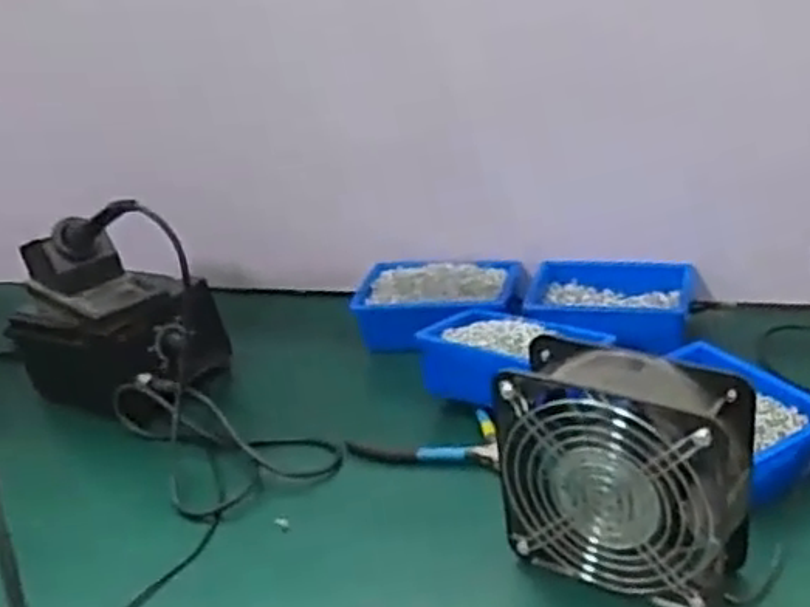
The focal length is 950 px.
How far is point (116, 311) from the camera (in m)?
0.772
